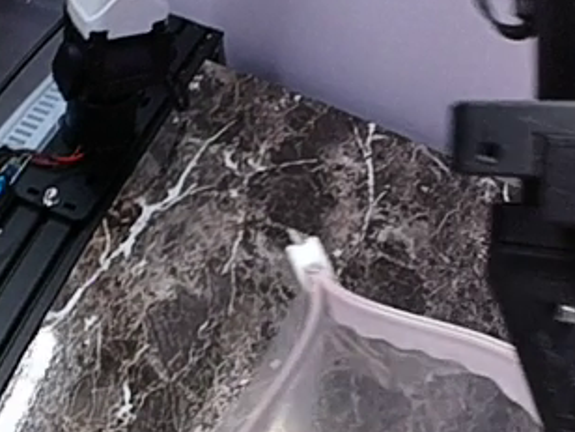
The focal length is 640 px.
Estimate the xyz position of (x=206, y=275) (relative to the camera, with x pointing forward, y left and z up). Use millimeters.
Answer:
(506, 65, -48)

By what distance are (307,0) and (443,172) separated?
0.759 feet

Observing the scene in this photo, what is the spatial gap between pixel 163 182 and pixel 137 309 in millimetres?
130

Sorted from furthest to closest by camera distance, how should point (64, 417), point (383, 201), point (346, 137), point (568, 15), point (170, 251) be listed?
1. point (346, 137)
2. point (383, 201)
3. point (170, 251)
4. point (64, 417)
5. point (568, 15)

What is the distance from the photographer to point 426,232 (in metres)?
0.600

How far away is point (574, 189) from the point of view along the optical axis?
0.100 m

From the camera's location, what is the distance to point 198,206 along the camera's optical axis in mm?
547

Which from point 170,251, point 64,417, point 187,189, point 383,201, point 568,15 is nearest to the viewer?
point 568,15

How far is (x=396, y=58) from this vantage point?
679mm

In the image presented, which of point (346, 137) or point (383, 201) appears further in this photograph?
point (346, 137)

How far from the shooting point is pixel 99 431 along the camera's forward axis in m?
0.404

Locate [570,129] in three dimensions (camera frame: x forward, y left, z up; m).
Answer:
(0.099, -0.047, 0.015)

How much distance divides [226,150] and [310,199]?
0.299ft

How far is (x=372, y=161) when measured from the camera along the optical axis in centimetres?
64.0

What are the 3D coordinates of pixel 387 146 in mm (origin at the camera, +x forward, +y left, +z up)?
(661, -104, 72)

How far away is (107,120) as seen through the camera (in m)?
0.513

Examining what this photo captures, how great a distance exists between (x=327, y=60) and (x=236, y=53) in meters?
0.110

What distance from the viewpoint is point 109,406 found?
1.366 feet

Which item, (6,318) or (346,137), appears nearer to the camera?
(6,318)

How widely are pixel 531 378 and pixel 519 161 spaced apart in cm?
5.9

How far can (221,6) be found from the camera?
69.4 centimetres

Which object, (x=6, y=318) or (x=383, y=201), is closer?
(x=6, y=318)

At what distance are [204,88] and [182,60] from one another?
0.048 m
